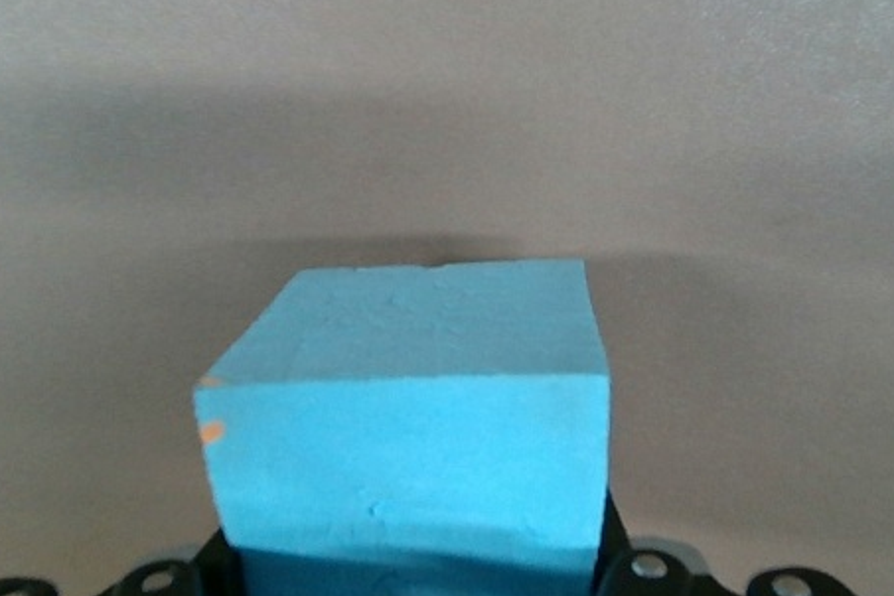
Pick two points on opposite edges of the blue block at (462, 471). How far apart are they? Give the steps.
Physical span ≈ 6.1 cm
Edges: (210, 471), (606, 471)
Apparent span = 606 - 210 = 396 px
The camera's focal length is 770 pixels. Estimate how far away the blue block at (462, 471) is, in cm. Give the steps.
Distance = focal length · physical span / apparent span = 770 · 6.1 / 396 = 11.9 cm
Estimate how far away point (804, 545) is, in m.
0.222
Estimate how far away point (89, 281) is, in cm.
22.6
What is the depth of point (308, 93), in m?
0.210
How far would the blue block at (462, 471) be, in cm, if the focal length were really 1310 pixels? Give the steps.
Distance = focal length · physical span / apparent span = 1310 · 6.1 / 396 = 20.2 cm
